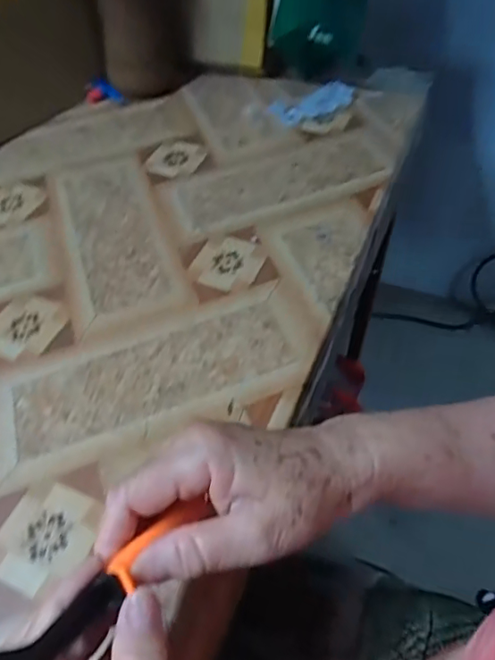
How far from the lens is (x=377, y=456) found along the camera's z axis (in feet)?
0.875

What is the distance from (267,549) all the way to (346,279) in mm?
277

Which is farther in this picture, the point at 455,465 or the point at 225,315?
the point at 225,315

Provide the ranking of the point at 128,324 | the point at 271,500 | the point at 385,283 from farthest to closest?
the point at 385,283, the point at 128,324, the point at 271,500

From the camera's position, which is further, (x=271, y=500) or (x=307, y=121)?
(x=307, y=121)

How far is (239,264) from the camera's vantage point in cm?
47.4

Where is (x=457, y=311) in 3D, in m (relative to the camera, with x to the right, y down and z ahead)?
(0.609, -0.051, 1.649)

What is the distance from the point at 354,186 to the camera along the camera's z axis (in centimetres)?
55.9

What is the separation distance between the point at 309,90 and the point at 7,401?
0.574 metres

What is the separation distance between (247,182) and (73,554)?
0.401 m

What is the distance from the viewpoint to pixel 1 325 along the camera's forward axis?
1.375 ft

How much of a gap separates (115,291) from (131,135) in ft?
0.884

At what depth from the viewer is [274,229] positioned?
512mm

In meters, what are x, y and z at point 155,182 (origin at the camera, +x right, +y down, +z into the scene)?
(-0.097, -0.152, 0.567)

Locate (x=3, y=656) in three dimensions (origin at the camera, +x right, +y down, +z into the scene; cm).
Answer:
(-8.6, 11.6, 17.7)

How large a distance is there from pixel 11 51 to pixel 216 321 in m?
0.393

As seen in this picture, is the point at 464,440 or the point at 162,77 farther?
the point at 162,77

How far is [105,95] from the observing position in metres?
0.696

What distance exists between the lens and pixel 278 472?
23.9 centimetres

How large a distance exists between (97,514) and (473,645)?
8.47 inches

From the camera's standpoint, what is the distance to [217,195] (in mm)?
558

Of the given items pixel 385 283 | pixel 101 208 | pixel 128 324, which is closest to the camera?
pixel 128 324

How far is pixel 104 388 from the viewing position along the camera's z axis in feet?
1.234
